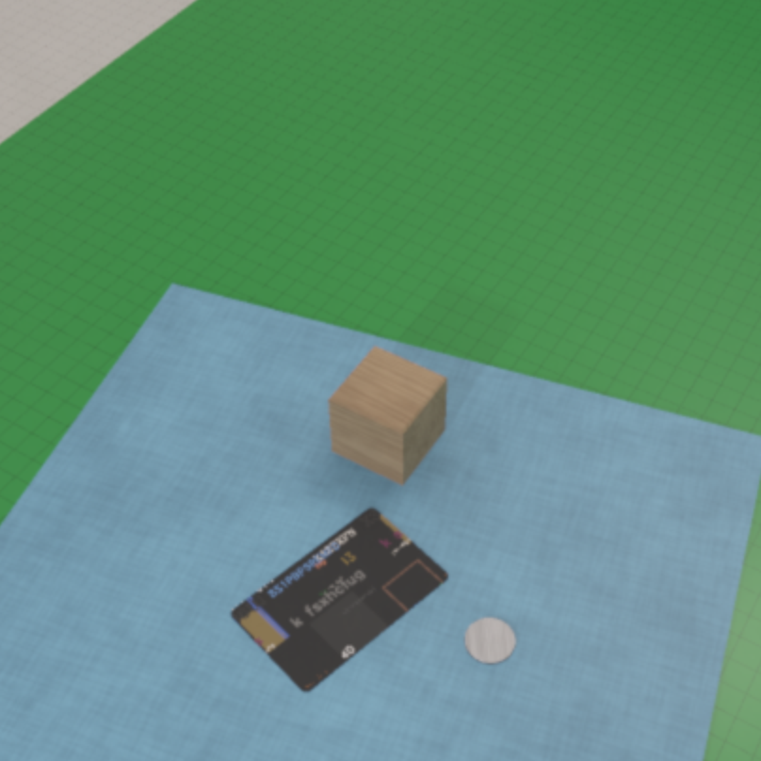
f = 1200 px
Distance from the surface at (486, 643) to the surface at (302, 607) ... 8.3 centimeters
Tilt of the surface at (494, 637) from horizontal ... 0°
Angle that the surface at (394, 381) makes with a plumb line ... 90°
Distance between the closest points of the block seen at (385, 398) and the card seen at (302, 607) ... 1.8 centimeters
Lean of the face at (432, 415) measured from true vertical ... 1°
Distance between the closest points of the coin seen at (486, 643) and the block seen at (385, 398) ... 8.1 centimeters
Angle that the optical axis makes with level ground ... 48°
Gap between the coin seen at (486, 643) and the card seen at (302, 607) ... 2.4 centimeters
